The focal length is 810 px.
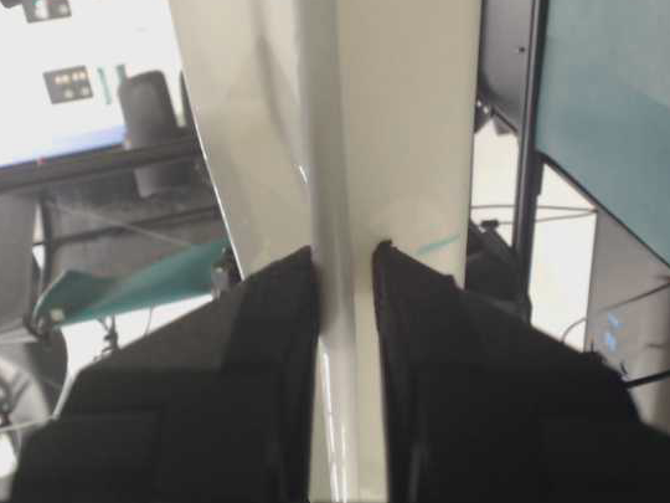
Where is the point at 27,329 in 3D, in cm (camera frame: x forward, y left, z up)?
(311.5, 119.3, -30.4)

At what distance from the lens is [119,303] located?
126.80 inches

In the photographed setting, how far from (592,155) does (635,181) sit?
0.238ft

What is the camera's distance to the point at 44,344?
3185 mm

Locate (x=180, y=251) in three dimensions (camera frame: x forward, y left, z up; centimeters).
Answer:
(351.1, 67.4, 0.0)

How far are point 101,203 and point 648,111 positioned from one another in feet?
10.385

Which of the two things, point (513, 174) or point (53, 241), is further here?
point (53, 241)

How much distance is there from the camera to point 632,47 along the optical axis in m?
0.678

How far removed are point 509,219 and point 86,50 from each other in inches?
154.83

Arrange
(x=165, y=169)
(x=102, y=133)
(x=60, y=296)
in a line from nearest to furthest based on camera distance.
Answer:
1. (x=165, y=169)
2. (x=60, y=296)
3. (x=102, y=133)

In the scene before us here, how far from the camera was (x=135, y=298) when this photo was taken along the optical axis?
3.246 meters

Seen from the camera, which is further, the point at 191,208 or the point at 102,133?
the point at 102,133

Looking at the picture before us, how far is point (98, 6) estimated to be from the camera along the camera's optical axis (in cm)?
435.3

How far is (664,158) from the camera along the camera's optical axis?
0.673 metres

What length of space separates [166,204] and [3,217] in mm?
691

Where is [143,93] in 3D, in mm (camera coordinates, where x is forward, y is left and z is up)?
(2276, 542, 446)

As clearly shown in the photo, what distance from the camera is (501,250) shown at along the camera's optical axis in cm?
109.4

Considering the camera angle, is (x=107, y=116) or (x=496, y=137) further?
(x=107, y=116)

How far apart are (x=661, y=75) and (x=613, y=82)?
73 millimetres

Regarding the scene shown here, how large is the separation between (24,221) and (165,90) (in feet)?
4.675

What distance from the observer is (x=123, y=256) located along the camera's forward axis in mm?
3436

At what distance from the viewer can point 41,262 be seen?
11.046 feet

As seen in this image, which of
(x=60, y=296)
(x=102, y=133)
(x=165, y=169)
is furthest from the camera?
(x=102, y=133)
